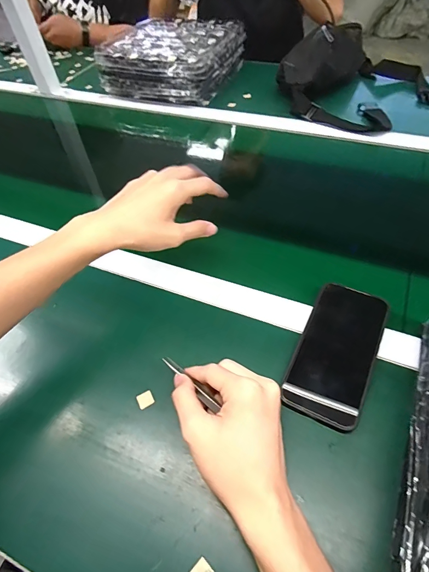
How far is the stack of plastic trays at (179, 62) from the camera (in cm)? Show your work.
Edges: (93, 55), (243, 60)
Actual size parallel to the image plane ≈ 36.8 cm
Size in pixels = √((243 - 93)² + (60 - 55)²) = 150 px
Focal length ≈ 340 px
Distance from the camera = focal length × actual size / size in pixels = 340 × 36.8 / 150 = 83.4 cm
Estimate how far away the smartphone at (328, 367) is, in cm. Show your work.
Edges: (356, 290), (313, 419)
Actual size parallel to the image plane ≈ 14.7 cm
Size in pixels = √((356 - 313)² + (419 - 290)²) = 136 px
Distance from the camera = focal length × actual size / size in pixels = 340 × 14.7 / 136 = 36.8 cm
